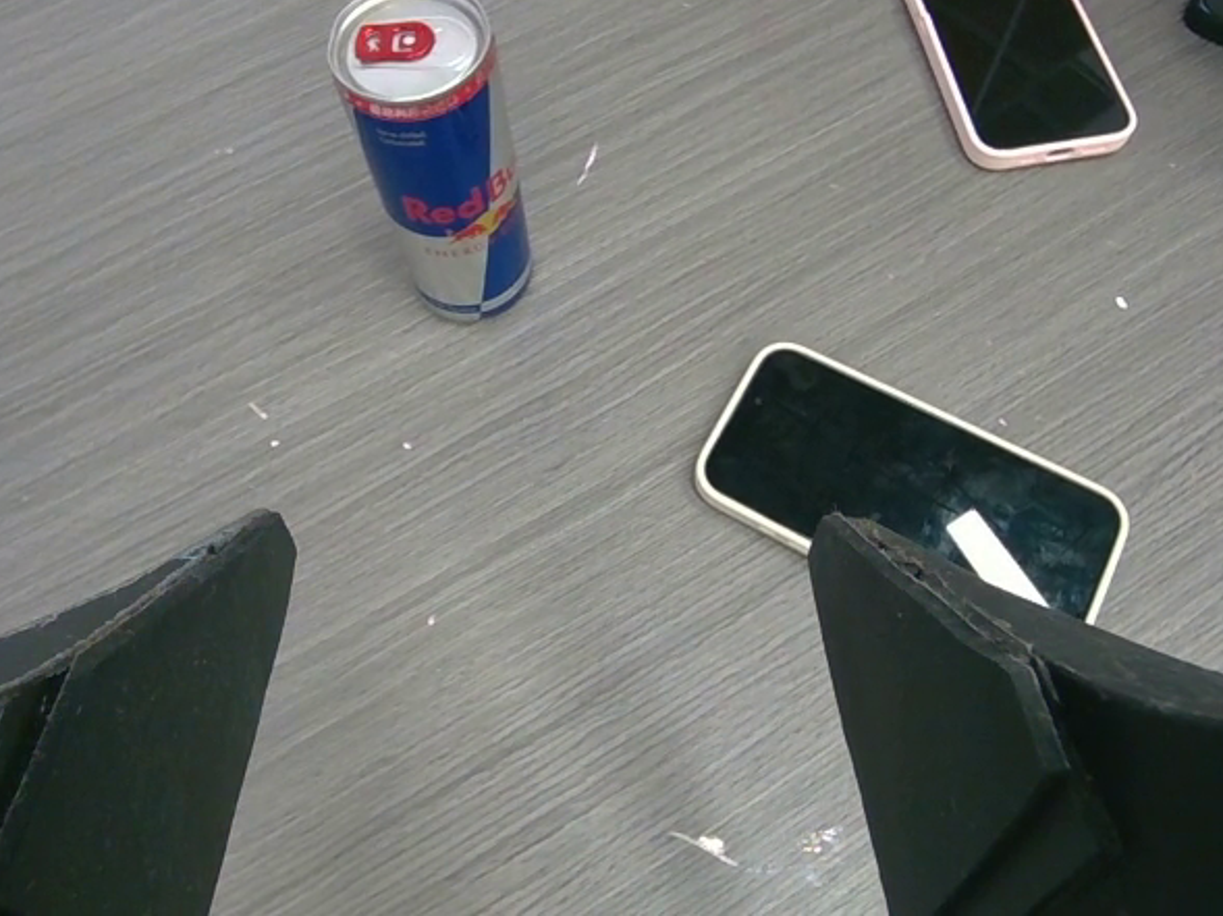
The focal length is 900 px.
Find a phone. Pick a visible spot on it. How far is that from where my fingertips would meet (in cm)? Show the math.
Where the fingertips would meet: at (561, 530), depth ≈ 14.9 cm
Phone: at (823, 447), depth ≈ 34.9 cm
Forward = object depth − fingertip depth = 34.9 − 14.9 = 20.0 cm
Right of the fingertips ≈ 9.7 cm
Down from the fingertips ≈ -0.7 cm
Distance = √(forward² + right² + down²) = √(20.0² + 9.7² + (-0.7)²) = 22.2 cm
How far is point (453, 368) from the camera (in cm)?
38.2
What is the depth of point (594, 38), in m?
0.455
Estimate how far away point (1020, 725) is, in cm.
8.3
